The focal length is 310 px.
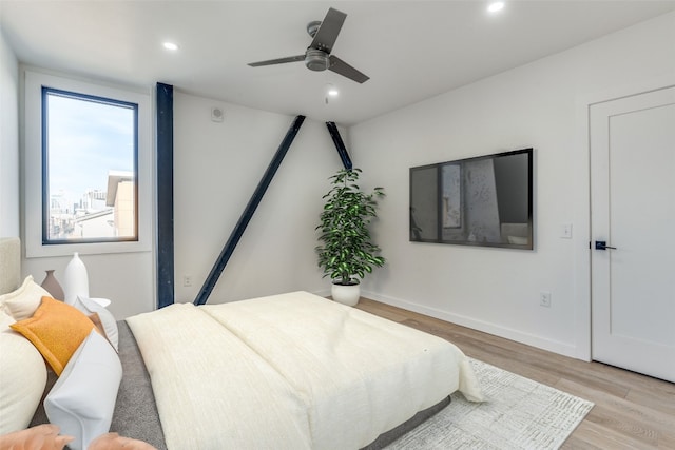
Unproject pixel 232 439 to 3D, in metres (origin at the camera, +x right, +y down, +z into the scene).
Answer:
(-0.33, 0.68, 0.99)

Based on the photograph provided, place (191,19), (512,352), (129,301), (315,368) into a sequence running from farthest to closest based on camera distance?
(129,301), (512,352), (191,19), (315,368)

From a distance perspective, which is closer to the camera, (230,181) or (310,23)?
(310,23)

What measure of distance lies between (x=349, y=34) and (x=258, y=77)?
113cm

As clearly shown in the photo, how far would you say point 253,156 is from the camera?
3.97 m

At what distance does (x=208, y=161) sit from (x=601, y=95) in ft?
12.5

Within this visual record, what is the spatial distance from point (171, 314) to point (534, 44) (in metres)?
3.42

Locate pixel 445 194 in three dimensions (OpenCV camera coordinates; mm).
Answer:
(1222, -346, 3521)

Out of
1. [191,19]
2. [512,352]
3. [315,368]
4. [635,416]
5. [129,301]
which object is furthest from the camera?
[129,301]

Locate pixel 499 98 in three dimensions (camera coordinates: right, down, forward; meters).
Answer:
(1.59, -1.25, 3.07)

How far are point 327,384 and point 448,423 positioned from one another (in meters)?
0.91

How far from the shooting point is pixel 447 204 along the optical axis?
3512 mm

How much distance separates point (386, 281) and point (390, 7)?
3.18 metres

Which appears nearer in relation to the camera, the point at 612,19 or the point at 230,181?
the point at 612,19

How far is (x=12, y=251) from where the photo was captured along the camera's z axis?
193 centimetres

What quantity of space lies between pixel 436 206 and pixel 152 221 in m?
3.16

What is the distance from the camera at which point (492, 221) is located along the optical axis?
3104mm

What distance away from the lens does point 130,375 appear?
4.35ft

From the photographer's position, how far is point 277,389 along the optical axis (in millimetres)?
1200

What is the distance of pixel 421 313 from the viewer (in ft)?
12.5

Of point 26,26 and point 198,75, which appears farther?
point 198,75

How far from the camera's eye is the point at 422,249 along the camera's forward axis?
384cm

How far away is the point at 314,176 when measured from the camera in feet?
14.8
